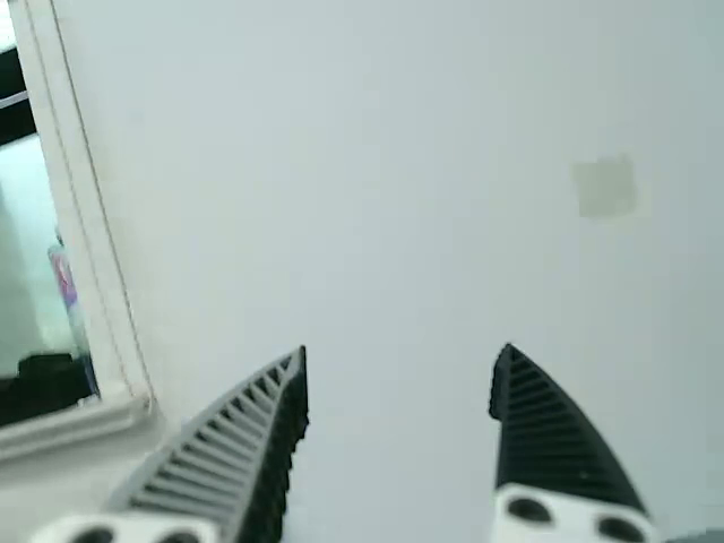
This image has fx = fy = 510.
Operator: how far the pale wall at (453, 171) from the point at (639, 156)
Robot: 19.6 centimeters
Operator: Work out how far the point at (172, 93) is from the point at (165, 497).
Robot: 64.6 centimeters
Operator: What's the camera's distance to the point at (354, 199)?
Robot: 60.0 centimeters
